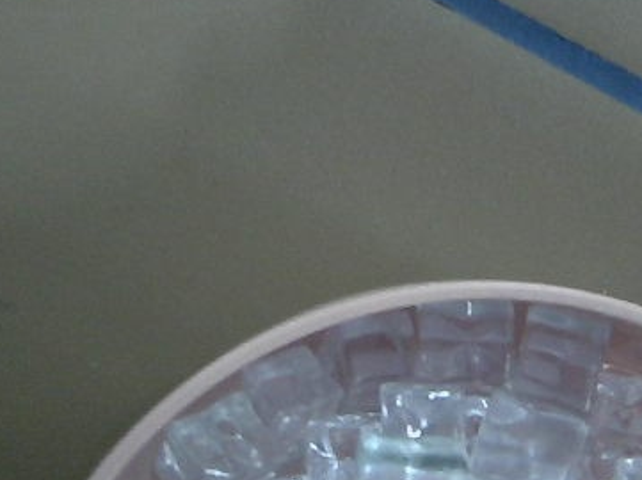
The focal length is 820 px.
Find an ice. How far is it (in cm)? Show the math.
Location: (529, 447)
Edge pixels: (481, 431), (576, 465)
Size in the image = √((576 − 481)² + (465 − 431)²) = 101 px
Physical size ≈ 2.7 cm
Depth = focal length × physical size ÷ size in the image = 820 × 2.7 ÷ 101 = 21.9 cm
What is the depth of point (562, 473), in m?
0.209
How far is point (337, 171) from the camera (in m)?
0.266
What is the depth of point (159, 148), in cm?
26.3
